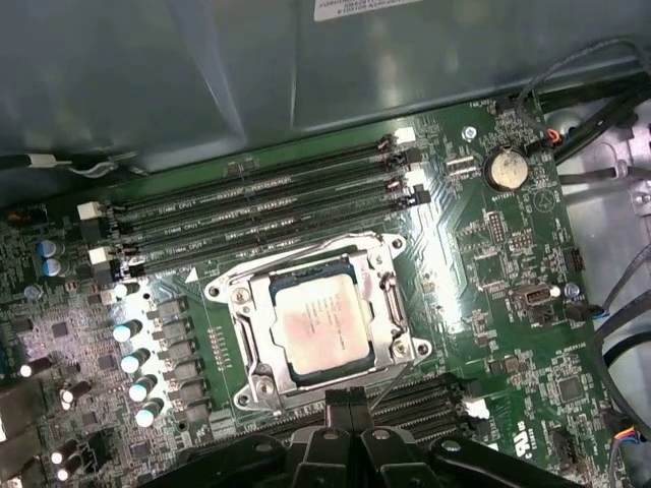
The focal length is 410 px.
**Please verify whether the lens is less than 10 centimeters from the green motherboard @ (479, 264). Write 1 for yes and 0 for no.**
0

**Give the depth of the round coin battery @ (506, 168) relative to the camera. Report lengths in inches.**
It's about 8.1 inches away.

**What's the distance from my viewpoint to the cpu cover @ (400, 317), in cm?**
Maybe 20.1 centimeters.

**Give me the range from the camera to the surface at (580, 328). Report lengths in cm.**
Close to 21.7 centimeters.

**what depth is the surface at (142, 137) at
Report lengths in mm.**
The surface at (142, 137) sits about 159 millimeters away.

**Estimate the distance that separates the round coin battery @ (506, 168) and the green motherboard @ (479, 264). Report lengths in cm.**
My estimate is 5.2 centimeters.

